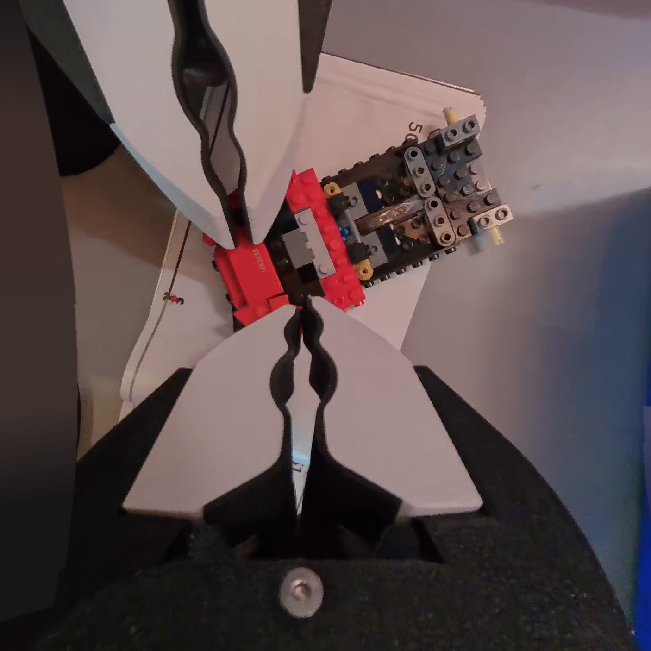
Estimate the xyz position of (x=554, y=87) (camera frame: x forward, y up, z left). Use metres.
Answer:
(0.181, 0.109, -0.105)

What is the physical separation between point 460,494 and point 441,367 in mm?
127

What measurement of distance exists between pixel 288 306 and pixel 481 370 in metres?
0.114

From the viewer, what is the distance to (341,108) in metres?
0.184

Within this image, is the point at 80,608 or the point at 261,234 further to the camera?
the point at 261,234

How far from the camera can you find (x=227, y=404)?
0.272 ft

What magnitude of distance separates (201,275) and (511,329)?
0.156 m

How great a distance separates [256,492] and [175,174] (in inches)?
4.14

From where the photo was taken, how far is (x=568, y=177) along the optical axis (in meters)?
0.182

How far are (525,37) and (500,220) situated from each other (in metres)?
0.088

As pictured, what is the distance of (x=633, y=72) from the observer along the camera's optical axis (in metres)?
0.180

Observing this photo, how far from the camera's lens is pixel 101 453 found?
0.233 feet

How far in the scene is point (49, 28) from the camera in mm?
98

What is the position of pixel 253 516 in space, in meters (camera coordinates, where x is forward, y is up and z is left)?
(0.069, -0.036, 0.014)

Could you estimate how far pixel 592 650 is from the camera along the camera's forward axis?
48mm

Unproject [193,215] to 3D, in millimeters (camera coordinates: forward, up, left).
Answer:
(136, 40, 49)

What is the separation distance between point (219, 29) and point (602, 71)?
0.175 metres

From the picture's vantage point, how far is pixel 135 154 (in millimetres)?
119

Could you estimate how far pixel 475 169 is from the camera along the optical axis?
0.575ft
